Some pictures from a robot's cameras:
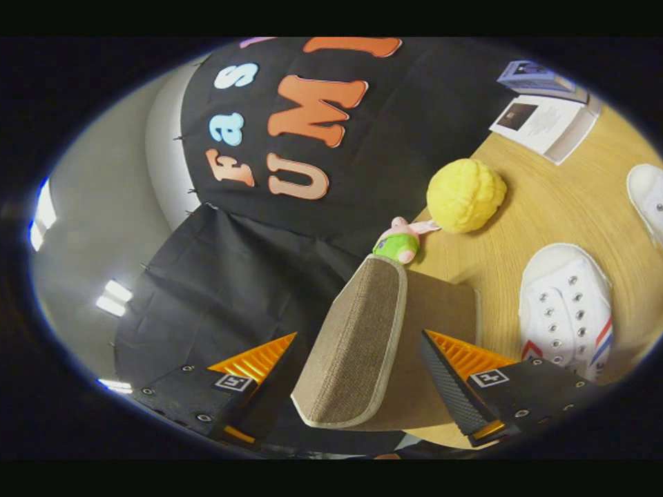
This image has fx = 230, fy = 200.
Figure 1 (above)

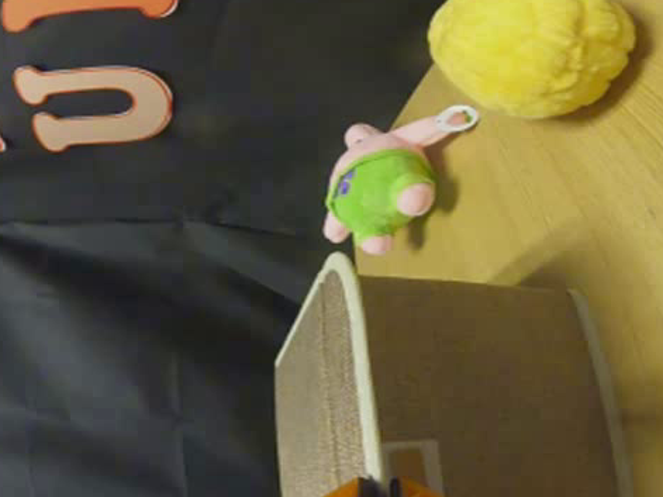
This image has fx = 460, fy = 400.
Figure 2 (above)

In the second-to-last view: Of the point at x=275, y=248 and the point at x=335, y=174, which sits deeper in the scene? The point at x=275, y=248
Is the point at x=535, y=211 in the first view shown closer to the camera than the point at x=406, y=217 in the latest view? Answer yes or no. Yes
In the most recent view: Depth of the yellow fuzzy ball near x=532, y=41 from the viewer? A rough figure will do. ~23 cm
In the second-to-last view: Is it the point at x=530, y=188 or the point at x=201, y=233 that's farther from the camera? The point at x=201, y=233
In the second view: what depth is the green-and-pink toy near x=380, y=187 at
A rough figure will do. ~46 cm
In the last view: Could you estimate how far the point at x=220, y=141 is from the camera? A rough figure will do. ~85 cm
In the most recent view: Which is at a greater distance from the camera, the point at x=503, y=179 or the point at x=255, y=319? The point at x=255, y=319
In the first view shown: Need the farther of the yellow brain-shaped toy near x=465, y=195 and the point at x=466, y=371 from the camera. The yellow brain-shaped toy near x=465, y=195
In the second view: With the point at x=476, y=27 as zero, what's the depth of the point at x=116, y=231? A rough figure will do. ~77 cm
